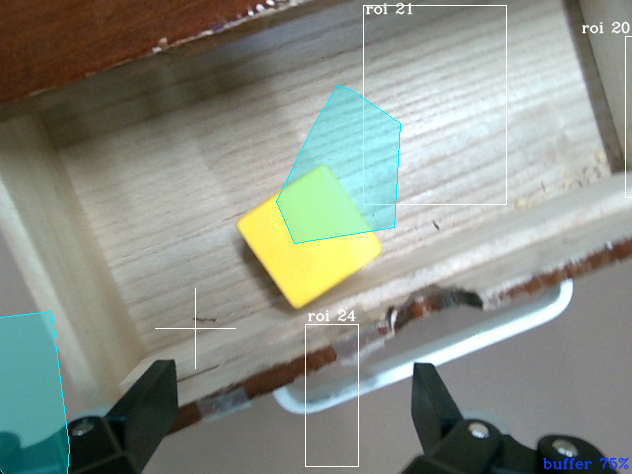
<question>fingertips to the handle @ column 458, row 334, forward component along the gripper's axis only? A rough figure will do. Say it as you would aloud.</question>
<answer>Five centimetres.</answer>
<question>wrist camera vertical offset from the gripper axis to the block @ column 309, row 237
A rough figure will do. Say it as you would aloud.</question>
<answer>Five centimetres up.</answer>
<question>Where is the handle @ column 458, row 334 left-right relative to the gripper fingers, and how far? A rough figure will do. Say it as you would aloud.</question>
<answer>Eight centimetres right.</answer>
